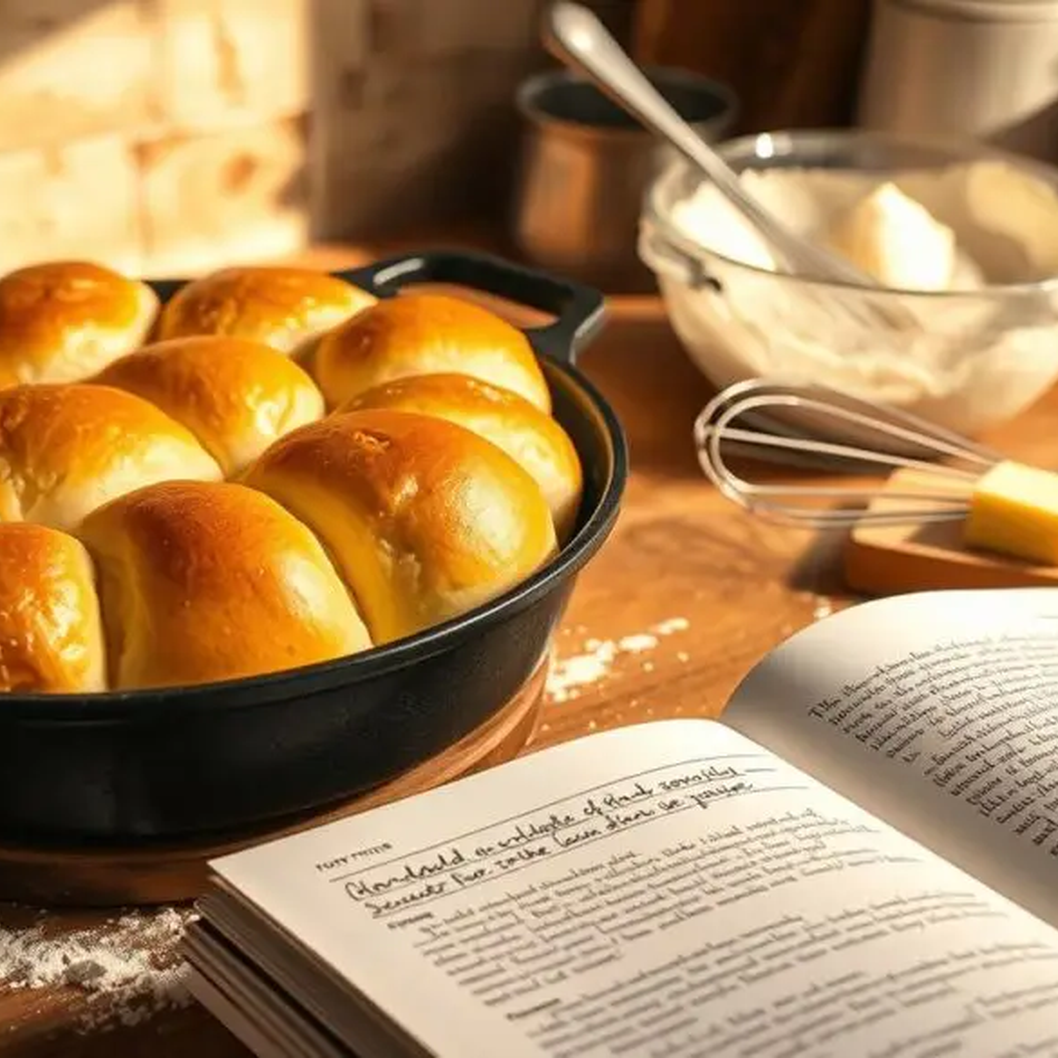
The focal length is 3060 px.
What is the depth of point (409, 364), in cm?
103.6
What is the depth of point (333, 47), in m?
1.379
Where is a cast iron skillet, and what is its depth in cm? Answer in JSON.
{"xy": [94, 735], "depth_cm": 88.6}
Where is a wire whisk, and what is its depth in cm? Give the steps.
Position in the image: (836, 451)
Edge pixels: (697, 433), (973, 480)
Size in the image = √((973 - 697)² + (480 - 433)²) = 280 px
True size ≈ 10.8 cm
Distance = focal length · true size / size in the image = 3060 · 10.8 / 280 = 118.0 cm
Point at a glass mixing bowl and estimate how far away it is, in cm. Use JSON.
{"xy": [954, 324], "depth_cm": 114.8}
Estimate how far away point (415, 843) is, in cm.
88.8
